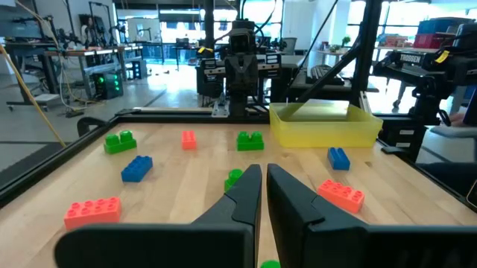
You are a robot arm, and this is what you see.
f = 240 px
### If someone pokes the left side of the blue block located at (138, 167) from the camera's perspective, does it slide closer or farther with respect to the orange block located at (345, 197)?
closer

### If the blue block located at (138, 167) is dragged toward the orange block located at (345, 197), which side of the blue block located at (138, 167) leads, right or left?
right

